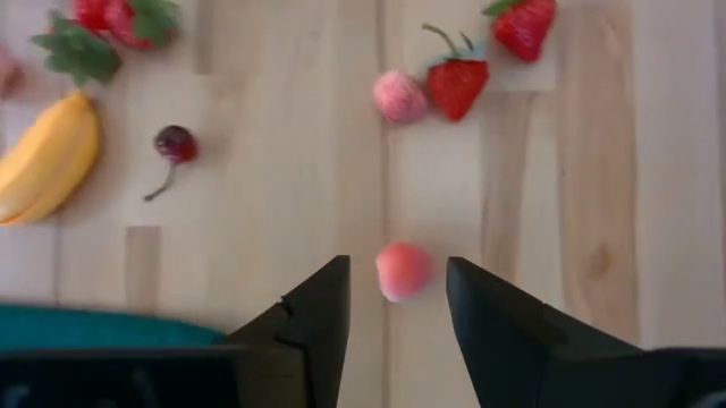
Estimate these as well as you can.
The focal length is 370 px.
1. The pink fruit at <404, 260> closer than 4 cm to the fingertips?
No
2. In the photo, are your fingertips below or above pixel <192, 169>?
In the photo, the fingertips are below pixel <192, 169>.
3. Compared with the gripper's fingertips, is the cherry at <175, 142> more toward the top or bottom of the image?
The cherry at <175, 142> is closer to the top edge than the gripper's fingertips.
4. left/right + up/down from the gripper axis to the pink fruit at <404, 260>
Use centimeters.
It's 0.9 cm to the right and 3.5 cm down in the gripper's frame.
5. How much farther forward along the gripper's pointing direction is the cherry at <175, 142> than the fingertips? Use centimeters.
Roughly 11.2 cm ahead of the tips.
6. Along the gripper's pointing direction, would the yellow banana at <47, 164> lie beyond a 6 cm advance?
Yes
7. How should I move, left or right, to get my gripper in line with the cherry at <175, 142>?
The cherry at <175, 142>? left.
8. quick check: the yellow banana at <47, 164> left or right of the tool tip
It's left for the yellow banana at <47, 164>.
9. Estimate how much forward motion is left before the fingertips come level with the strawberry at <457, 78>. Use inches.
Roughly 4.3 in ahead of the tips.
